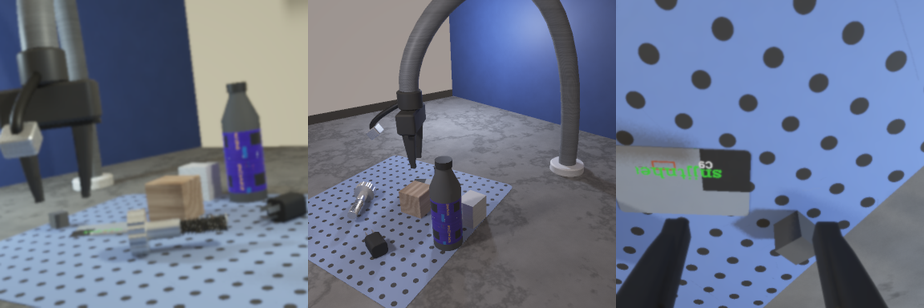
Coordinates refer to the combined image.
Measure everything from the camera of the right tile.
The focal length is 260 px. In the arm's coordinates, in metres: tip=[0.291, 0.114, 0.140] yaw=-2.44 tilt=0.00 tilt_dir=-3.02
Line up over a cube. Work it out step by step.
Cube: at (794, 238)
Spot straight below the gripper: (753, 162)
Error right in the picture ~ 0.028 m
Error up in the picture ~ -0.043 m
Picture right, in the arm's axes = (cos(yaw), sin(yaw)) = (cos(-2.44), sin(-2.44)) = (-0.764, -0.645)
Picture up, in the arm's axes = (-sin(yaw), cos(yaw)) = (0.645, -0.764)
Move = error right * picture right + error up * picture up = 0.028 * (-0.764, -0.645) + (-0.043) * (0.645, -0.764) = (-0.049, 0.015) m
New position = tip + move = (0.291, 0.114) + (-0.049, 0.015) = (0.242, 0.129) m
Distance to move = sqrt((-0.049)**2 + 0.015**2) = 0.051 m
Already lined up (within 0.02 m)? 0.051 >= 0.02, so no
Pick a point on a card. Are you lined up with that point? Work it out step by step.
Card: at (679, 179)
Spot straight below the gripper: (753, 162)
Error right in the picture ~ -0.044 m
Error up in the picture ~ -0.014 m
Picture right, in the arm's axes = (cos(yaw), sin(yaw)) = (cos(-2.44), sin(-2.44)) = (-0.764, -0.645)
Picture up, in the arm's axes = (-sin(yaw), cos(yaw)) = (0.645, -0.764)
Move = error right * picture right + error up * picture up = -0.044 * (-0.764, -0.645) + (-0.014) * (0.645, -0.764) = (0.025, 0.039) m
New position = tip + move = (0.291, 0.114) + (0.025, 0.039) = (0.316, 0.153) m
Distance to move = sqrt(0.025**2 + 0.039**2) = 0.046 m
Lined up (within 0.02 m)? 0.046 >= 0.02, so no
